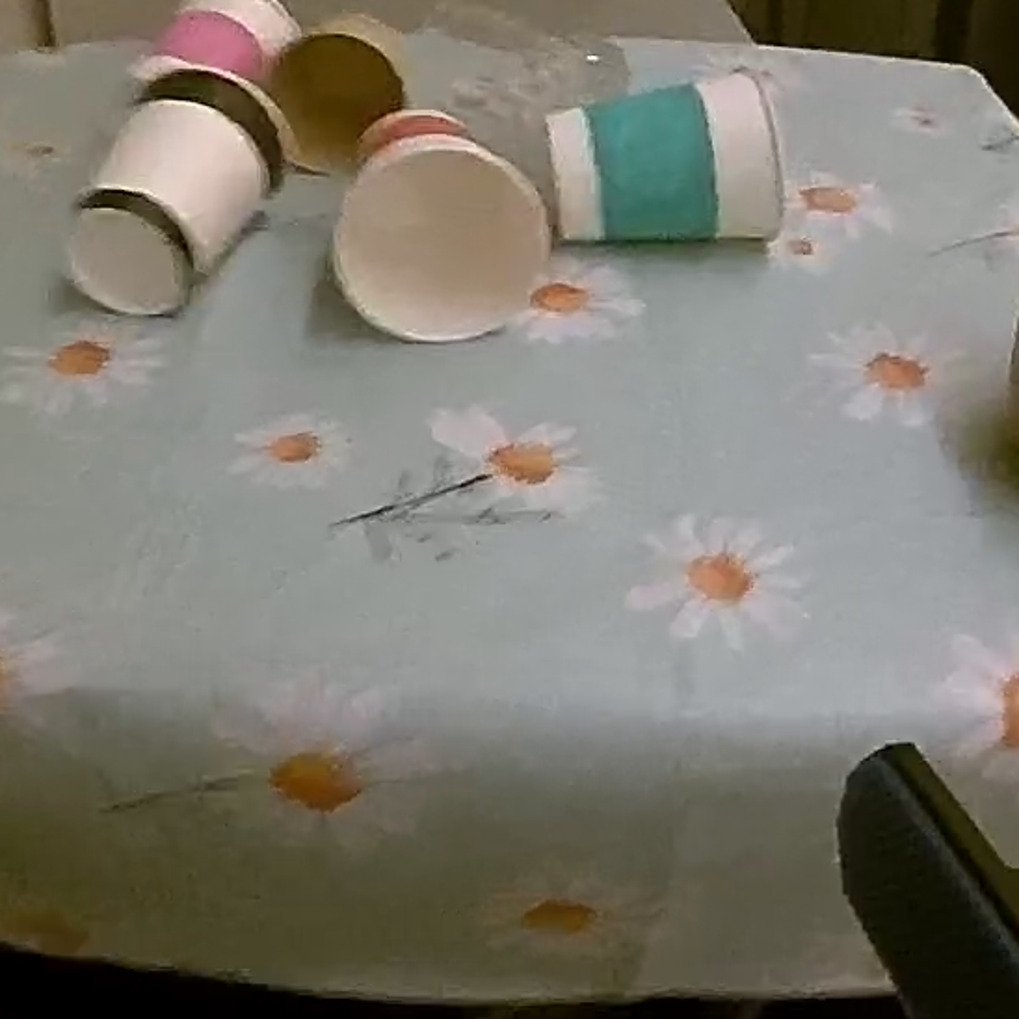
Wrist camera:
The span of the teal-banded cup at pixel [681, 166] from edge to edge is 62 mm.
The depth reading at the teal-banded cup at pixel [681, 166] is 426 mm.
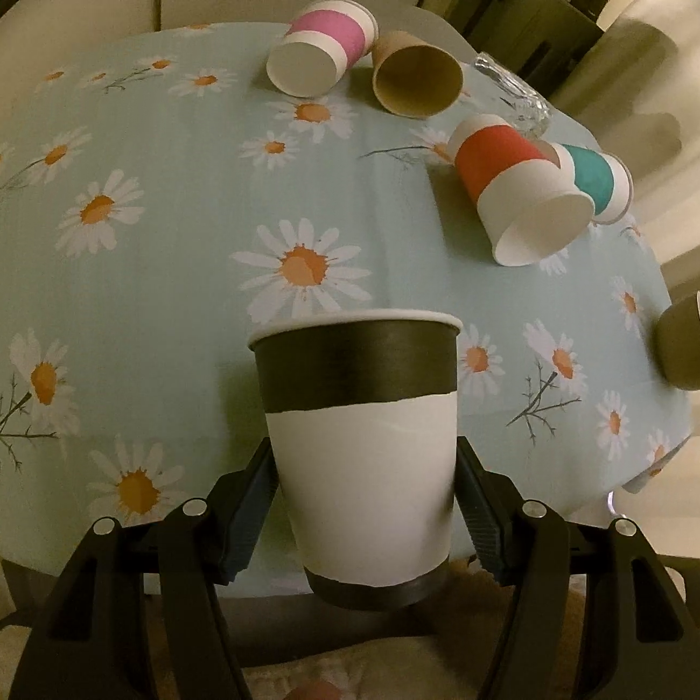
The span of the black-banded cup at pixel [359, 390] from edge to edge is 55 mm.
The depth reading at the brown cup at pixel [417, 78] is 190 mm.
